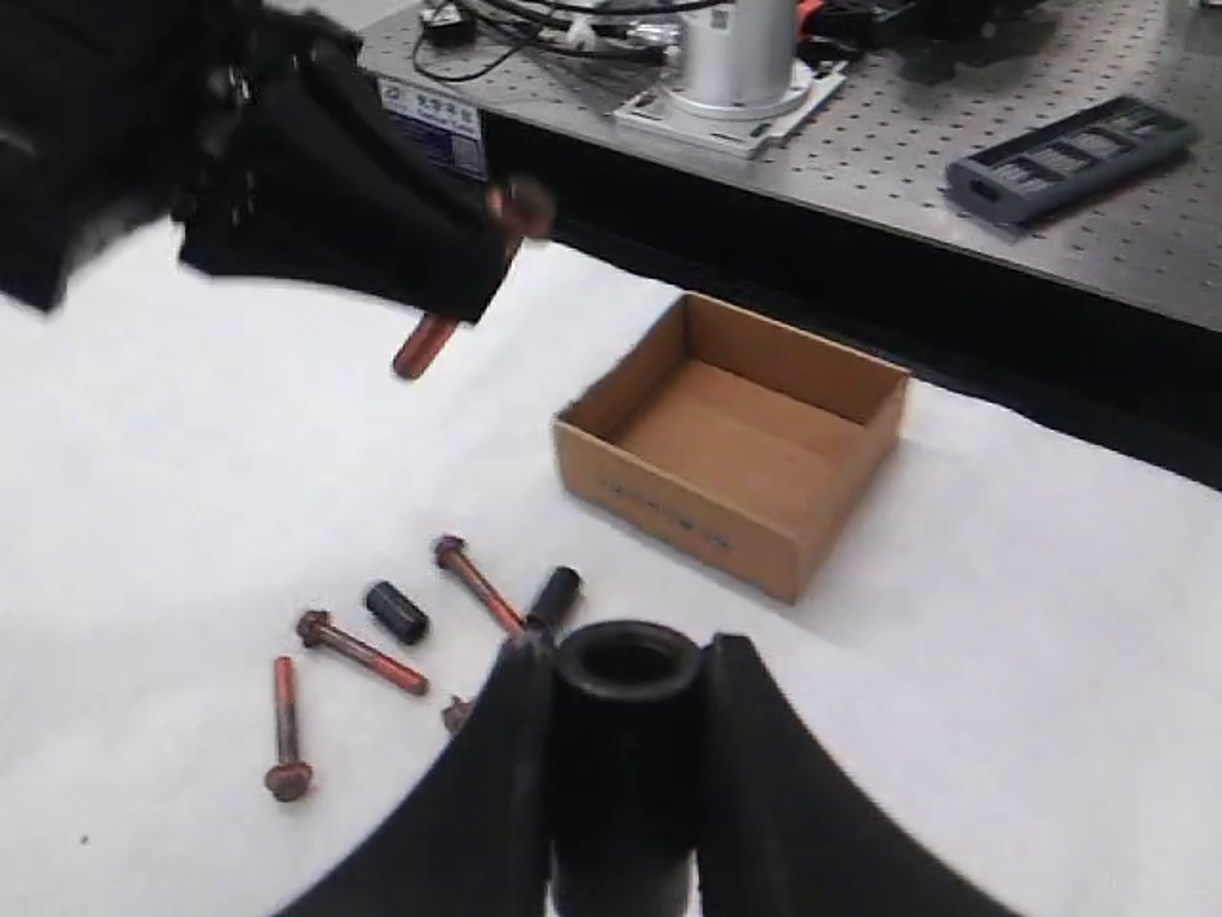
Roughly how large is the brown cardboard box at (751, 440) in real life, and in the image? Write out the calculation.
Actual size ≈ 14.4 cm
Opposite edges: (613, 371), (859, 494)
Size in pixels = √((859 - 613)² + (494 - 371)²) = 275 px
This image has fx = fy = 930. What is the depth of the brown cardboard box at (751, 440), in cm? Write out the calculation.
Distance from the camera = focal length × actual size / size in pixels = 930 × 14.4 / 275 = 48.7 cm
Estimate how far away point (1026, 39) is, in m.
0.737
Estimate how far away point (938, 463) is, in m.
0.496
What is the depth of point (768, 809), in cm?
7.8
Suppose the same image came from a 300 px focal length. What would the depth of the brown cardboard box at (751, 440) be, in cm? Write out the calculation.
Distance from the camera = focal length × actual size / size in pixels = 300 × 14.4 / 275 = 15.7 cm
